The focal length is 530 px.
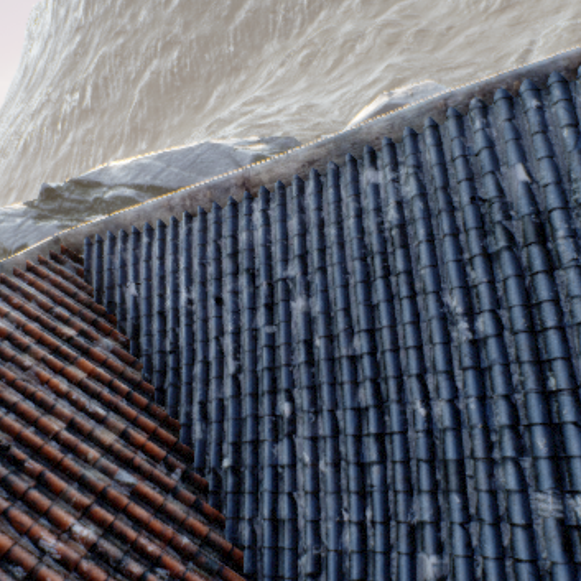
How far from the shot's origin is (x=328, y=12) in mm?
77205

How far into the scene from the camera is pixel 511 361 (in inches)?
146

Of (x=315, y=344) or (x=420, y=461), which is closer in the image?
(x=420, y=461)

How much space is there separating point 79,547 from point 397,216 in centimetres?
349

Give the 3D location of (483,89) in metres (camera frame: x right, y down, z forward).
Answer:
(1.49, -1.57, 4.15)

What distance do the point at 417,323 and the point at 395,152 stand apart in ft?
4.89

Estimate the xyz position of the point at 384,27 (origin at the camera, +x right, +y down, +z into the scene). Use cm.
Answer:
(1100, -3131, 6249)

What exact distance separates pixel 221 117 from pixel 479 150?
199ft

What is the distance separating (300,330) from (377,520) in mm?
1568

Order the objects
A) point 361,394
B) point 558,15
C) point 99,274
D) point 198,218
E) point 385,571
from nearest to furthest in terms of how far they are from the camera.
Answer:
point 385,571 → point 361,394 → point 198,218 → point 99,274 → point 558,15

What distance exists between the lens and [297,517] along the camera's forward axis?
13.6ft

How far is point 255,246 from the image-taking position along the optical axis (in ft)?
16.5

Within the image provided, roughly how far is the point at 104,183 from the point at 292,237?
61.4ft

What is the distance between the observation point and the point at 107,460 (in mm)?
4419

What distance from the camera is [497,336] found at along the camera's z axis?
147 inches

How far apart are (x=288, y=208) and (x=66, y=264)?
294cm

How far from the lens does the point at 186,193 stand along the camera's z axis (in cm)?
547

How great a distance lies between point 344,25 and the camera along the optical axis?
233ft

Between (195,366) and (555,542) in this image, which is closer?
(555,542)

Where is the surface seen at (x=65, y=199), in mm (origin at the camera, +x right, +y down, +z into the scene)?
(-9500, -3815, 21580)

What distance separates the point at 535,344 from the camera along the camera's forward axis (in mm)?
3641

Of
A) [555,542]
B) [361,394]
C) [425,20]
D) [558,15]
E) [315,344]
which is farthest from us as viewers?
[425,20]

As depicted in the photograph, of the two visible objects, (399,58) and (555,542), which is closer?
(555,542)
